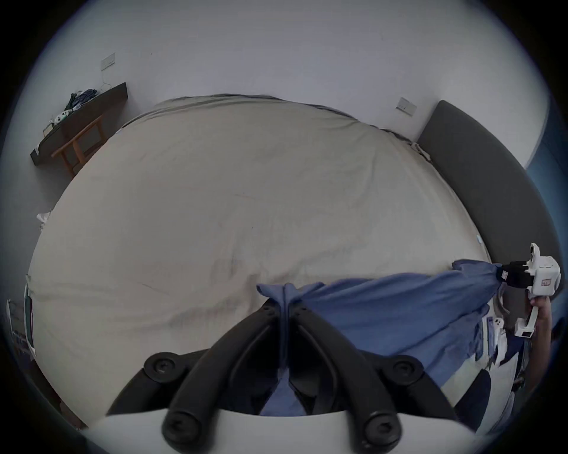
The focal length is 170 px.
### Which is further into the scene, the point at (197,340) or the point at (341,228)?
the point at (341,228)

### Distance of the point at (366,115) from camera < 28 inches?
no

### Find the depth of the point at (422,176).
25.2 inches

### distance from camera to the point at (411,294)?
9.4 inches

### Calculate the distance from the point at (197,340) to the point at (287,185).
13.8 inches

